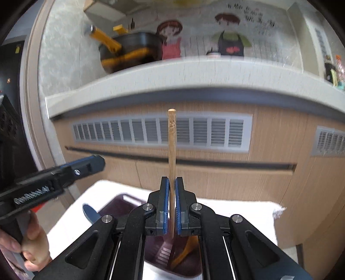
the blue utensil at column 90, row 213 range from camera: 15.2 cm.
the spot at pixel column 101, row 101 depth (from camera): 32.2 cm.
the spot at pixel column 105, row 120 camera depth: 34.3 cm.
range to the spot at pixel column 157, row 43: 45.3 cm.
